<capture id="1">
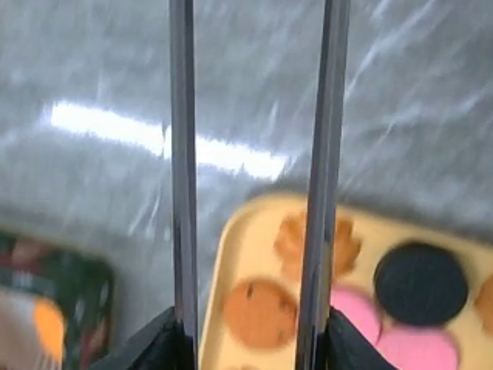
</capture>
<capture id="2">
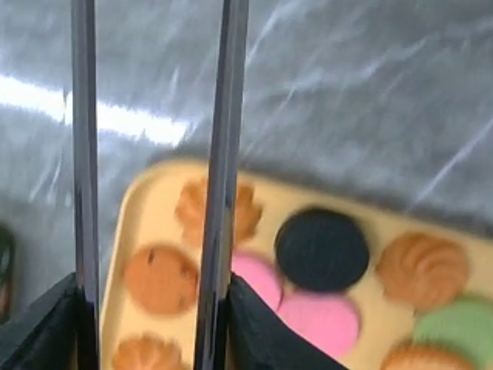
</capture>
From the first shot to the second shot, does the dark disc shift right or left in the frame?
Left.
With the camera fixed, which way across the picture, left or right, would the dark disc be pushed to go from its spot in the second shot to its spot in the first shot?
Right.
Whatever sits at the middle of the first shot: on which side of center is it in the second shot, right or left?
Left.
